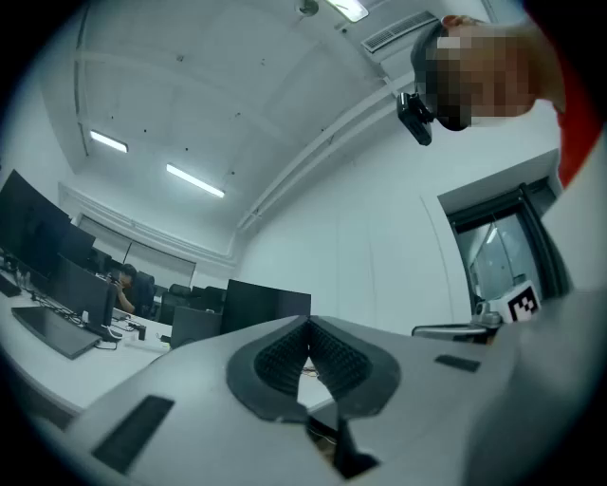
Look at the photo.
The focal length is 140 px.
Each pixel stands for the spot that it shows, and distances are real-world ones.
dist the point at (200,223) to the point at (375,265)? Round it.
3.7 metres
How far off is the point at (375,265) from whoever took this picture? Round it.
1.0 metres
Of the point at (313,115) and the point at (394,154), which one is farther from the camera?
the point at (313,115)
